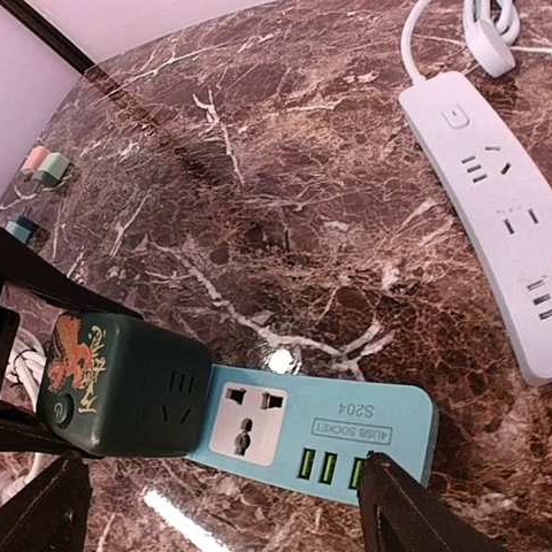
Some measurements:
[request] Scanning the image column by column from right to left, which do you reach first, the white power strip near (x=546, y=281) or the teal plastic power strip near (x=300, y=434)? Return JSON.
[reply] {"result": "the white power strip"}
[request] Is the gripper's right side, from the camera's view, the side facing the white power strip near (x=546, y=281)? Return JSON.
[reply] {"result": "yes"}
